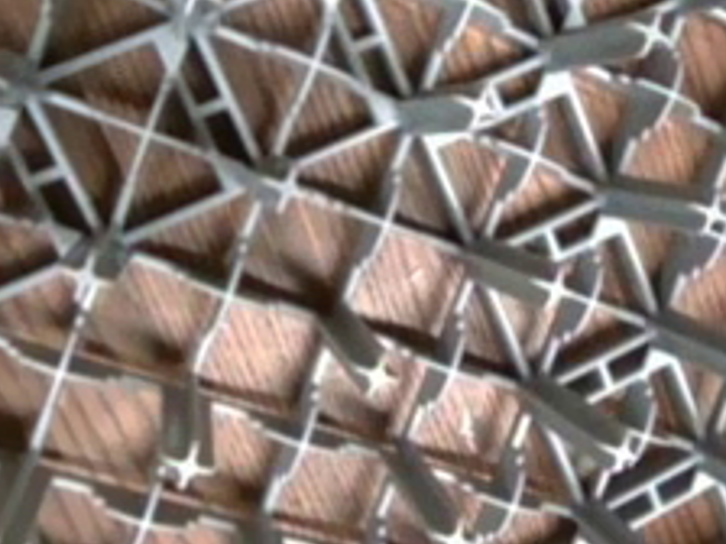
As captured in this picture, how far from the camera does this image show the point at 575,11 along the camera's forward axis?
0.351 metres

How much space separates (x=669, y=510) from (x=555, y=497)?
4.7 centimetres

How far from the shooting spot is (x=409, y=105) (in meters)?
0.344

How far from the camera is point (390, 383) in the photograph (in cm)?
36.3

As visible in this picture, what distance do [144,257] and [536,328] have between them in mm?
132

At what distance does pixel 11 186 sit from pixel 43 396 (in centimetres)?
6.6

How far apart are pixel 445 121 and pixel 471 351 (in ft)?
0.265

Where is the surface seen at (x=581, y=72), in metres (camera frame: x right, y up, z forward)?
(0.075, 0.068, 0.355)

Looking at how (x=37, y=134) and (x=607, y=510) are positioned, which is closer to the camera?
(x=37, y=134)

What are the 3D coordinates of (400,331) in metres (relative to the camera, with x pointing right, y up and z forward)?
(0.014, -0.021, 0.364)

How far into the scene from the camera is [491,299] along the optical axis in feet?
1.189

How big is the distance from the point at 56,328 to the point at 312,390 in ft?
0.266

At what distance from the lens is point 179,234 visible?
34.7 cm

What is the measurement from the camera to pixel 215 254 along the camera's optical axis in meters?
0.350

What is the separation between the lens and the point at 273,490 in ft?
1.177

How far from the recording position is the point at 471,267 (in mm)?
356

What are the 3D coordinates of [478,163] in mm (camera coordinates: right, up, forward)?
(40, 36, 356)

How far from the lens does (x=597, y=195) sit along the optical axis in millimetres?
359

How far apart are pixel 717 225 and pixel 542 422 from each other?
9.4 cm
